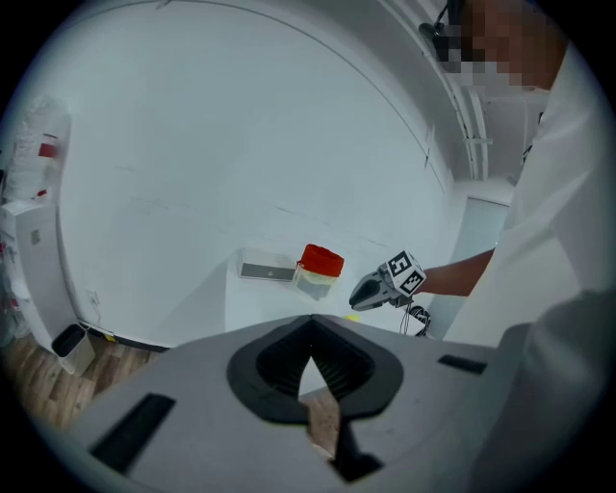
[INFO] point x=327, y=305 distance to camera: 57.0 centimeters
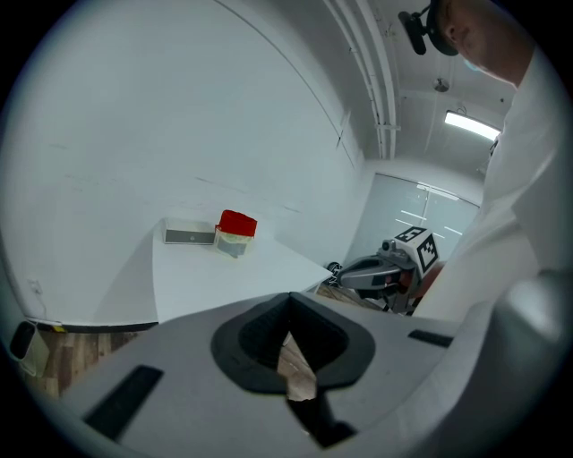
[INFO] point x=296, y=269 distance to camera: 74.8 centimeters
